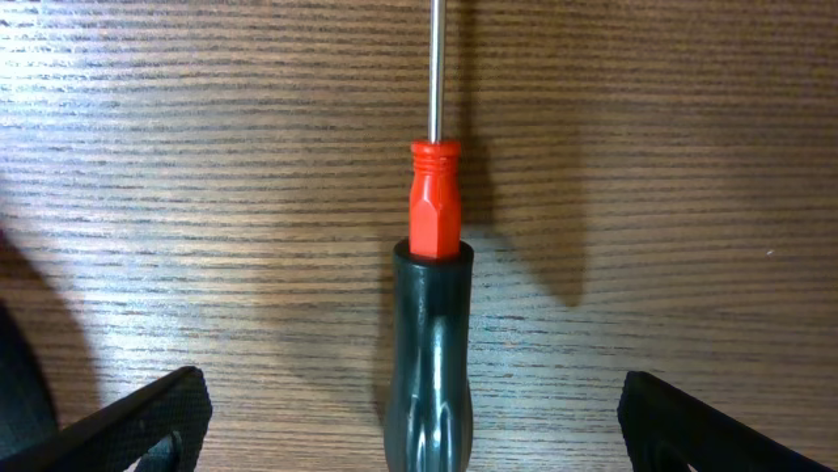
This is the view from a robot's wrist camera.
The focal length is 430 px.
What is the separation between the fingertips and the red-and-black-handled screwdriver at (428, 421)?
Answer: Approximately 11 millimetres.
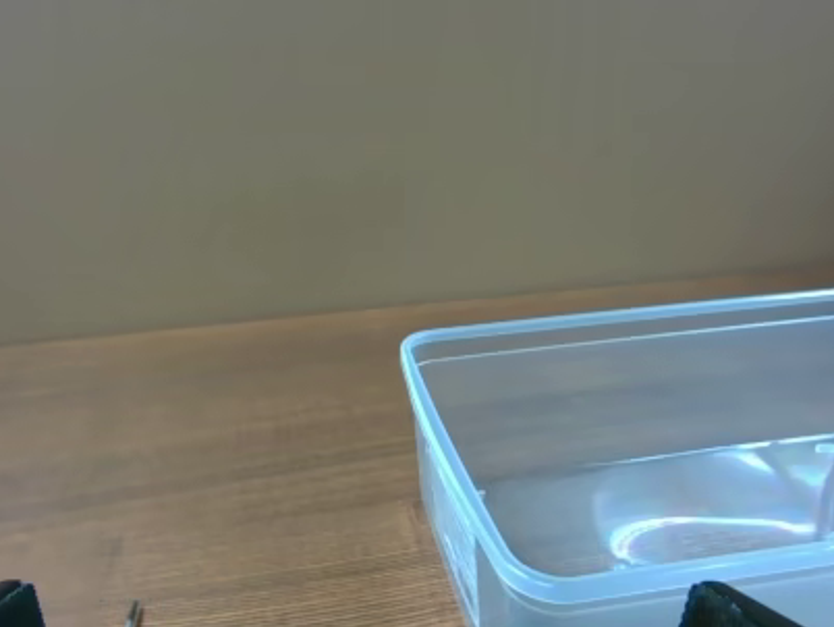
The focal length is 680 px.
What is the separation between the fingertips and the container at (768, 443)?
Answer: Approximately 389 millimetres.
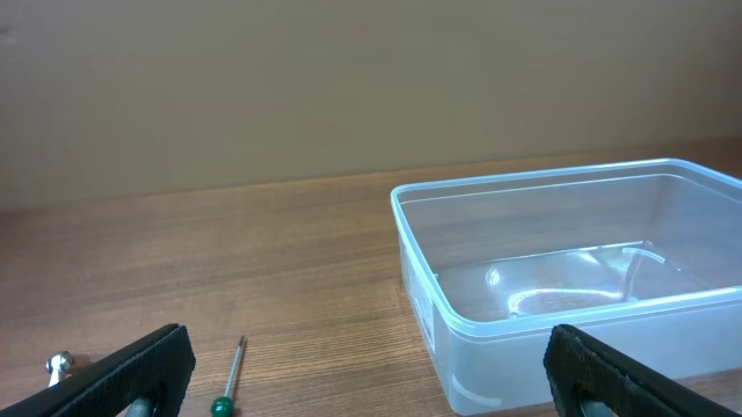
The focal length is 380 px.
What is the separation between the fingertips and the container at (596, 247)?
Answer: Approximately 389 millimetres.
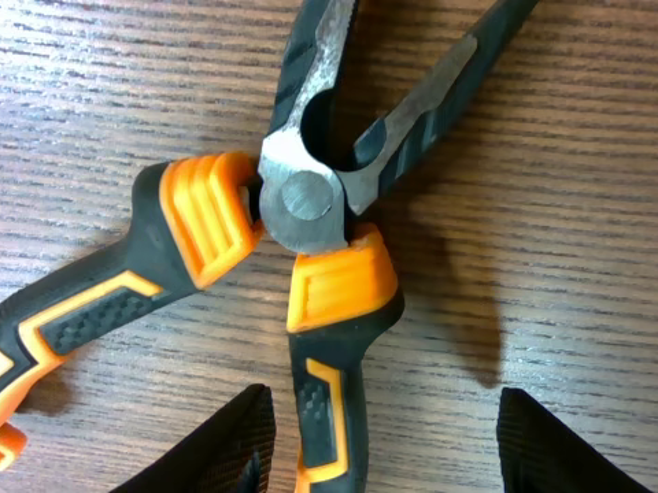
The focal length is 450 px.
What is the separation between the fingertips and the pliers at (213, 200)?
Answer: Approximately 56 millimetres.
